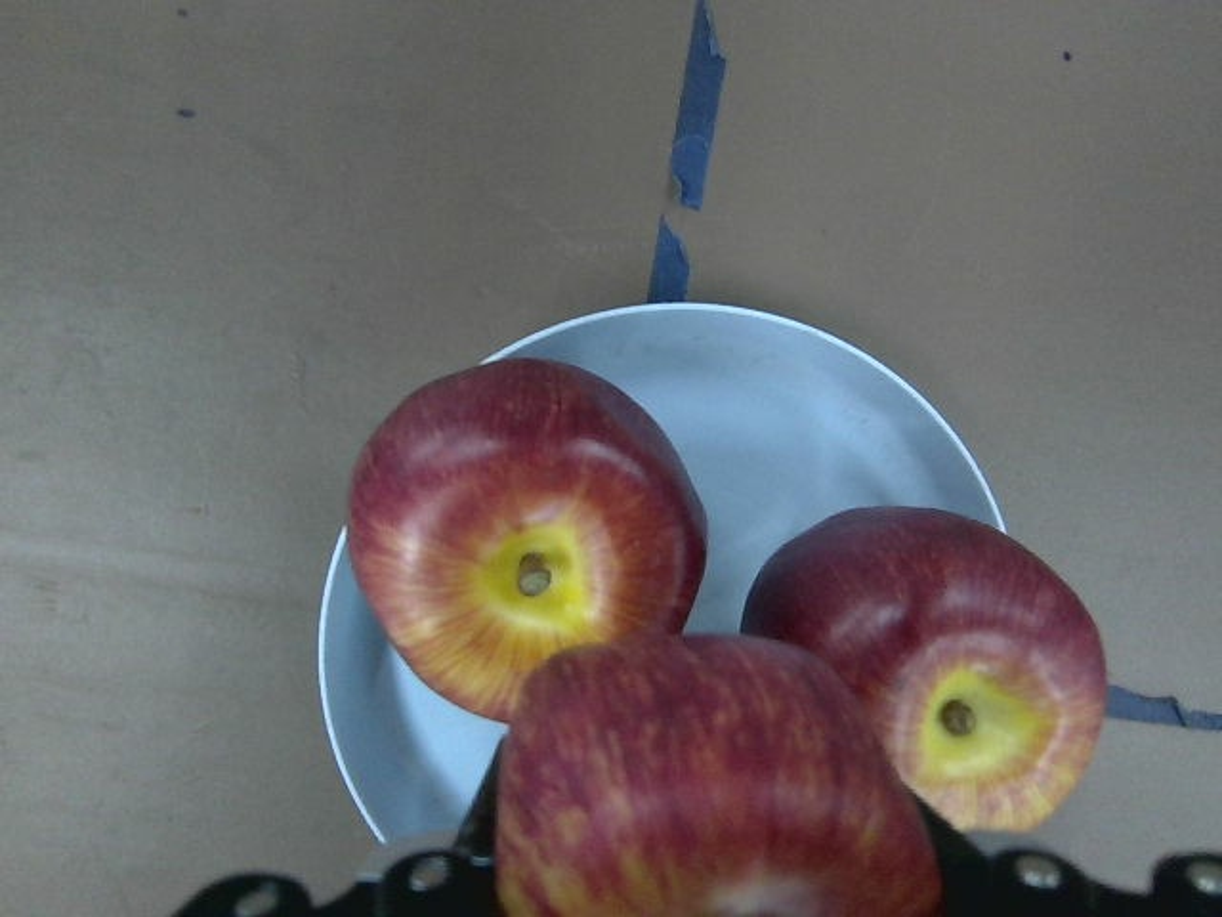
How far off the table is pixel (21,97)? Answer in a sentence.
Its height is 0 millimeters.

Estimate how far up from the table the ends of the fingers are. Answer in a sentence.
The tips are 90 millimeters up.

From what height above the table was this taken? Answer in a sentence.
It's 238 millimeters up.

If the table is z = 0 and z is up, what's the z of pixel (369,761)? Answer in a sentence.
Its height is 16 millimeters.

